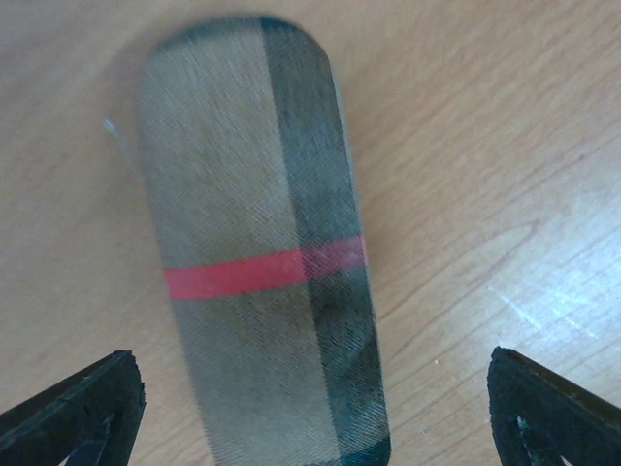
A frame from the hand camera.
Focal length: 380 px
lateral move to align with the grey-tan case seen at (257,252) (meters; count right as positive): -0.018
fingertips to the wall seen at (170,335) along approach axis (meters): No wall in this image.
